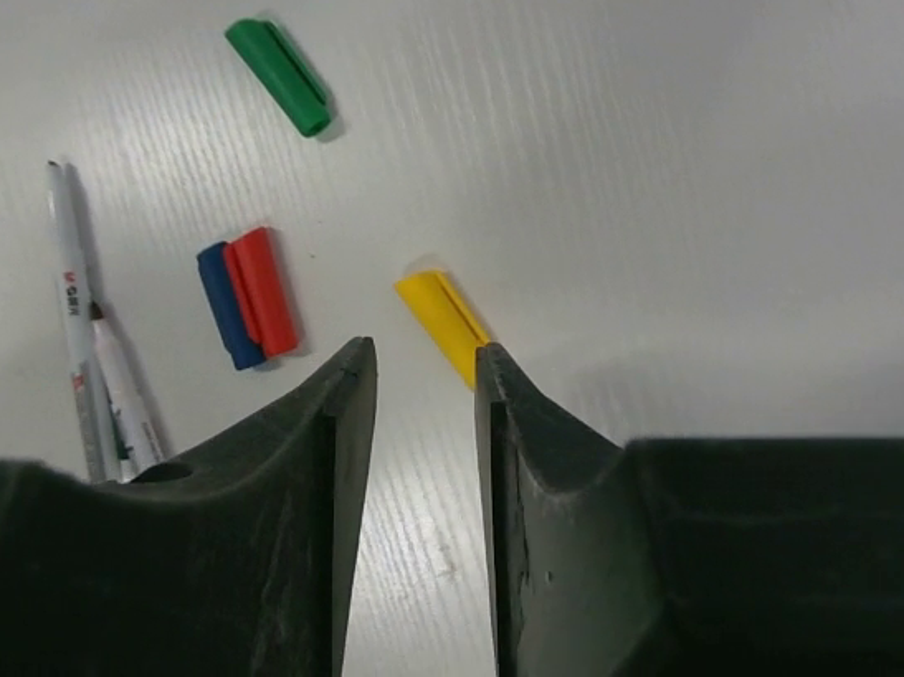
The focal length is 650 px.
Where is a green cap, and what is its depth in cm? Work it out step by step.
Pixel: (270, 56)
Opposite edges: (242, 20), (325, 125)
Size in pixels = sqrt((325 - 242)^2 + (125 - 20)^2) = 134 px
Actual size: about 4.2 cm
Distance = focal length * actual size / size in pixels = 650 * 4.2 / 134 = 20.4 cm
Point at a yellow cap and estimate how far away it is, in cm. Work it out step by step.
Pixel: (428, 293)
Opposite edges: (431, 338), (470, 309)
Size in pixels = sqrt((470 - 431)^2 + (338 - 309)^2) = 49 px
Actual size: about 1.5 cm
Distance = focal length * actual size / size in pixels = 650 * 1.5 / 49 = 19.9 cm
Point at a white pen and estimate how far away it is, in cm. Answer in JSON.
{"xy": [86, 383], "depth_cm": 22.8}
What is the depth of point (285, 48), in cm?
20.5
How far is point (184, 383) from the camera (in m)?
0.22
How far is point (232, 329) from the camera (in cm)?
20.9
